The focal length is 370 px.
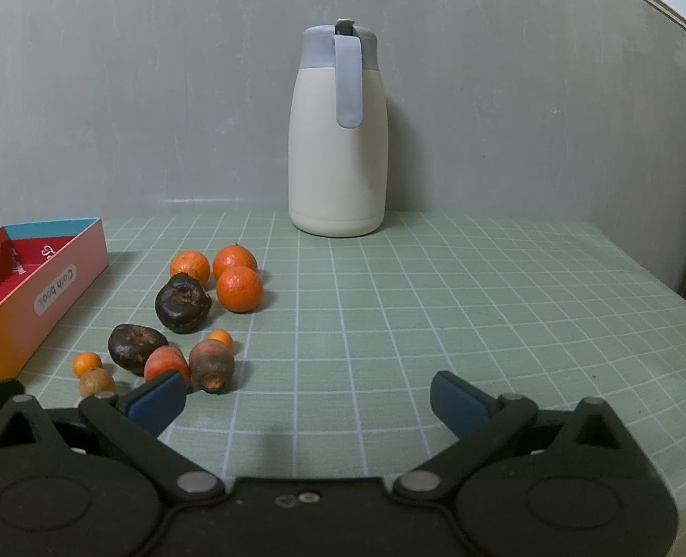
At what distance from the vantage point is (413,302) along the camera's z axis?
341mm

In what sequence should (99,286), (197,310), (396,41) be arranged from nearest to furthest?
1. (197,310)
2. (99,286)
3. (396,41)

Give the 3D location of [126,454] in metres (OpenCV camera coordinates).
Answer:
(-0.041, 0.034, 0.058)

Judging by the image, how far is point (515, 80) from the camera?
0.508 meters

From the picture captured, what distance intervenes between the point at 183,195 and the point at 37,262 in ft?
0.865

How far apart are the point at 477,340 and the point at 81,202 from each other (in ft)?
2.142

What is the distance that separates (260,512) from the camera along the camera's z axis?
0.159 feet

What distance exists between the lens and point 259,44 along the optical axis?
0.470m

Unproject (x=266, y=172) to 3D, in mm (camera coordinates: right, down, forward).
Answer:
(-115, -164, 558)

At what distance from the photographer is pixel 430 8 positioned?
0.455 m

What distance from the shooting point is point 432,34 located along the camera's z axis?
0.475 meters

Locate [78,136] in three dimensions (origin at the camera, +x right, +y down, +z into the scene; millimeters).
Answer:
(-444, -249, 495)

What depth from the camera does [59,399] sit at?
196 mm

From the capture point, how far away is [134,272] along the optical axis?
0.366 meters

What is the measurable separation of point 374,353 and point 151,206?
480 millimetres

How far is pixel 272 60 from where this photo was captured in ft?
1.586

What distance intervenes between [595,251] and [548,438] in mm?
546

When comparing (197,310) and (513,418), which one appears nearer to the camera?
(513,418)

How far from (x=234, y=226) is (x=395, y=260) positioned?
22.5cm

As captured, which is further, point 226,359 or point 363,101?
point 363,101

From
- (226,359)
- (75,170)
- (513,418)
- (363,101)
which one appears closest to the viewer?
(513,418)

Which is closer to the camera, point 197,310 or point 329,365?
point 329,365

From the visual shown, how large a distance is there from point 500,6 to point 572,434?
0.640m
